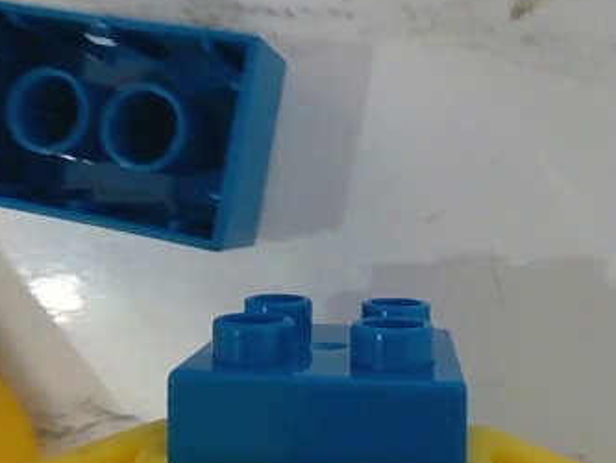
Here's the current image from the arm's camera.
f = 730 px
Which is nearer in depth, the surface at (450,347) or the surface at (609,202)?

surface at (450,347)

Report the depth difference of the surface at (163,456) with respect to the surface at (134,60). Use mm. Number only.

-38

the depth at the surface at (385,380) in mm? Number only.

75

